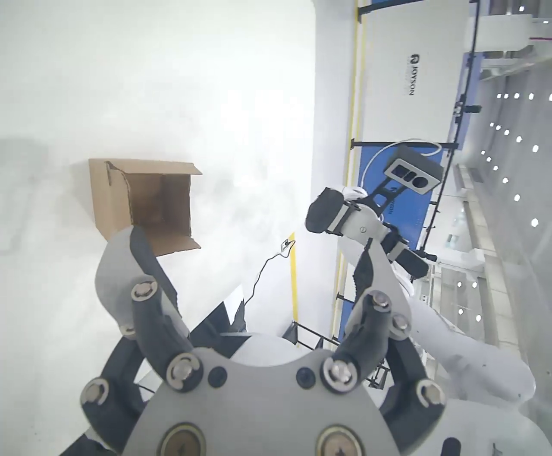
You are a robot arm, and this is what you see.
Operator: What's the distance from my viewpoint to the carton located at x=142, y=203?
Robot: 10.8 inches.
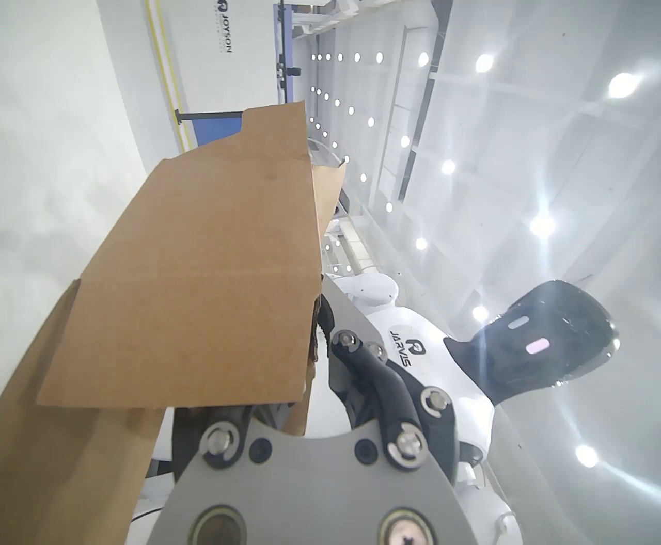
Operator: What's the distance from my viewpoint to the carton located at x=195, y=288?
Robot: 2.8 inches.
